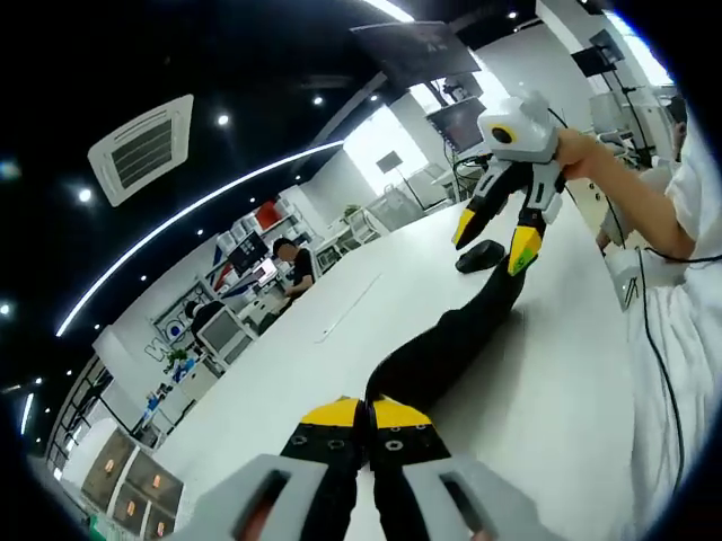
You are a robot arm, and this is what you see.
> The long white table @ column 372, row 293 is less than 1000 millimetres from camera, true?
Yes
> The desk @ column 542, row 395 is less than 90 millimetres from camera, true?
No
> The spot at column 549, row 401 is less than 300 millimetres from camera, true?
Yes
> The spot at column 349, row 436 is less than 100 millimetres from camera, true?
Yes
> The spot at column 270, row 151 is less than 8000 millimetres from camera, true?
Yes
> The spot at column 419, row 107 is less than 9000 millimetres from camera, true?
Yes
